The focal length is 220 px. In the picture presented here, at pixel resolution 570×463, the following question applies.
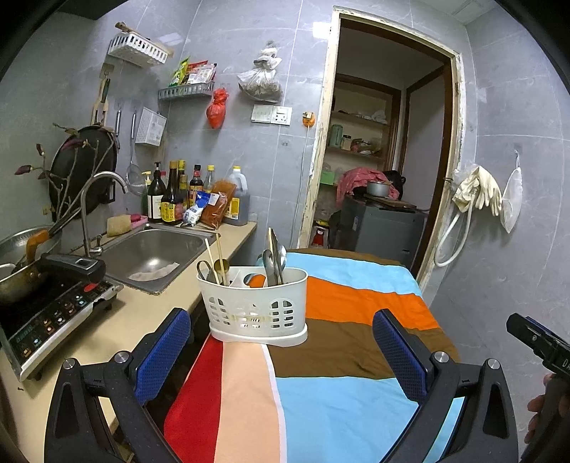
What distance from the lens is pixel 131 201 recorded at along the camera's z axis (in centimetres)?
78.0

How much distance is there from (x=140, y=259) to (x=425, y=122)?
6.875ft

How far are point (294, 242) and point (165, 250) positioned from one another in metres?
0.578

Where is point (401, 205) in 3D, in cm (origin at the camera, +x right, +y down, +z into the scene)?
(84.3, -30.2, 135.9)

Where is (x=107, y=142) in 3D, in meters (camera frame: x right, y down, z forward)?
(-0.587, -0.354, 0.496)

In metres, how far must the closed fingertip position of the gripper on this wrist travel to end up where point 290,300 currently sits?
0.207

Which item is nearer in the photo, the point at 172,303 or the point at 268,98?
the point at 172,303

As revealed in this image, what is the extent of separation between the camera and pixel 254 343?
35.4 centimetres

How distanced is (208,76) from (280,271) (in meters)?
0.914

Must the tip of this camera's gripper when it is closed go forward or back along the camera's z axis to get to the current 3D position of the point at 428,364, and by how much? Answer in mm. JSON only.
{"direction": "back", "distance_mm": 73}

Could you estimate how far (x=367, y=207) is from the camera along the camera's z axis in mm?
1278

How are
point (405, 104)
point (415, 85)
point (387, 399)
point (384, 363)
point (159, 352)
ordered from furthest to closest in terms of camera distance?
1. point (405, 104)
2. point (415, 85)
3. point (384, 363)
4. point (387, 399)
5. point (159, 352)

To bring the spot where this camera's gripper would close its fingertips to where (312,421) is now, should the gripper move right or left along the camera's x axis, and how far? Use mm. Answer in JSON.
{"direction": "right", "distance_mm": 41}

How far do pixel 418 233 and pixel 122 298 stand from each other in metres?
1.636

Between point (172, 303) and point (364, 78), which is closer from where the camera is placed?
point (172, 303)

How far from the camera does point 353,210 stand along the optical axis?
148.9cm

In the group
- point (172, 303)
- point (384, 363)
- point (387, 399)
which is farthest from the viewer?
point (172, 303)

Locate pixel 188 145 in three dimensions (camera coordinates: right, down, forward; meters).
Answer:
(-0.450, -0.495, 0.906)

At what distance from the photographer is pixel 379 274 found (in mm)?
644

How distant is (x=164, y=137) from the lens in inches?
33.77

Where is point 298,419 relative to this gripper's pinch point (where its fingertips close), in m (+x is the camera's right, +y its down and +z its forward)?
(0.022, 0.189, 0.092)

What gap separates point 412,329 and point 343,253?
37.2cm

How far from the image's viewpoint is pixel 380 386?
0.275 m

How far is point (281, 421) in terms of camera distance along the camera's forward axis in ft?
0.719

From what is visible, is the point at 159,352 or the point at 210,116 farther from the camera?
the point at 210,116

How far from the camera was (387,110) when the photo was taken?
176.9 cm

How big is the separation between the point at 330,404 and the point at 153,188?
94.1 cm
